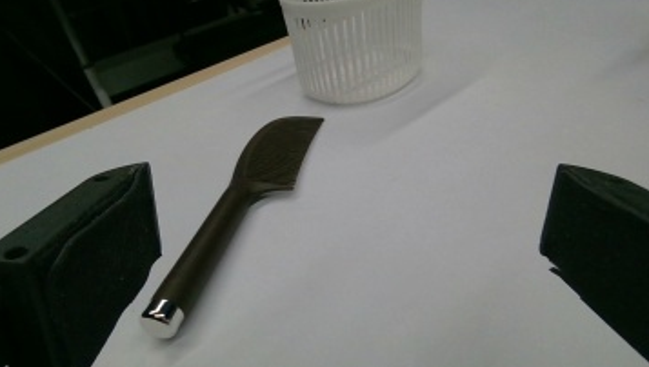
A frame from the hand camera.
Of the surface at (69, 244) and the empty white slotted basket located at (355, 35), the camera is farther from the empty white slotted basket located at (355, 35).
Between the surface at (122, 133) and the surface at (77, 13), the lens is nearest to the surface at (122, 133).
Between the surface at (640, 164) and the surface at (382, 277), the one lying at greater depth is the surface at (640, 164).
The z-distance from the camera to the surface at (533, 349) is 16.2 centimetres.
